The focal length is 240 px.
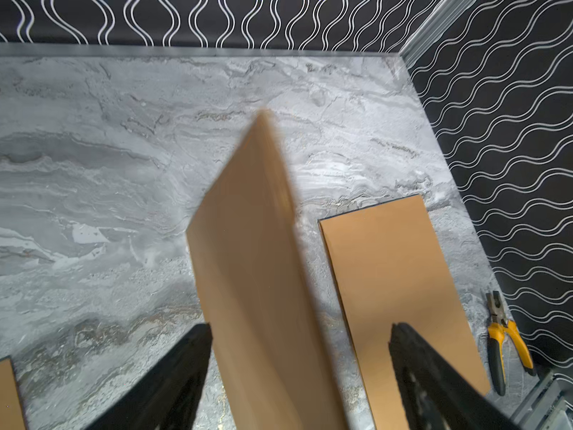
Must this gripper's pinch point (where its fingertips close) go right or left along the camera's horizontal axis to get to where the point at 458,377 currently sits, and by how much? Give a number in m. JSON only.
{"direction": "right", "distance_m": 0.041}

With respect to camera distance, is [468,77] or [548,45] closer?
[548,45]

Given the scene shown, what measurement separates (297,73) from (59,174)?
0.37 meters

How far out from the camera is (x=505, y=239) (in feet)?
1.62

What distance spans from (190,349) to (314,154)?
1.183ft

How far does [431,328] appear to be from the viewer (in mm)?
401

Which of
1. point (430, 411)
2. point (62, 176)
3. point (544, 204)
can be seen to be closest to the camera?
point (430, 411)

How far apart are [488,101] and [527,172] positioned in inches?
6.27

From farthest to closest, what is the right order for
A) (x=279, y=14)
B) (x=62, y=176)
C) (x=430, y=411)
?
(x=279, y=14) > (x=62, y=176) > (x=430, y=411)

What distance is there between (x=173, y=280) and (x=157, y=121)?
201 mm

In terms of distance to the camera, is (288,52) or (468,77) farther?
(468,77)

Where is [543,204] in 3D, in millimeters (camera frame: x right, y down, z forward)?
(493, -18, 424)

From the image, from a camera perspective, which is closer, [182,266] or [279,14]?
[182,266]

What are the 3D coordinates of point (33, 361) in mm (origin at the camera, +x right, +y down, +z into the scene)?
(-240, 130, 255)

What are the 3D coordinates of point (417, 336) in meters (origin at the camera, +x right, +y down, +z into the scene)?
(0.045, 0.039, 0.081)

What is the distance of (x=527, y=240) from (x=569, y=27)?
355 millimetres

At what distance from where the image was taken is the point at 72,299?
0.27 meters

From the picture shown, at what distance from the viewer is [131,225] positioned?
0.30 m

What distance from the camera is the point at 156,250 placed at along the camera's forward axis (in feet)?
1.00

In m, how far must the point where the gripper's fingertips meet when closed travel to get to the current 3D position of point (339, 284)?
0.28

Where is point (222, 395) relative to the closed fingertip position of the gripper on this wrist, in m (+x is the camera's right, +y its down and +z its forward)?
(-0.080, 0.149, 0.197)

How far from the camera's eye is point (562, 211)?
40.1 centimetres

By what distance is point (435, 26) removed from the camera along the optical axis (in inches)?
20.14

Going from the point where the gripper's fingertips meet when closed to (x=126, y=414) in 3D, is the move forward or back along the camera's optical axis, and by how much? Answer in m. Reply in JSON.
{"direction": "back", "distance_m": 0.034}

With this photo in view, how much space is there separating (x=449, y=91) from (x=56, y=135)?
2.408 ft

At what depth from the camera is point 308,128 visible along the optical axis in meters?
0.42

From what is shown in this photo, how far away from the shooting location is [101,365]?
26.9 centimetres
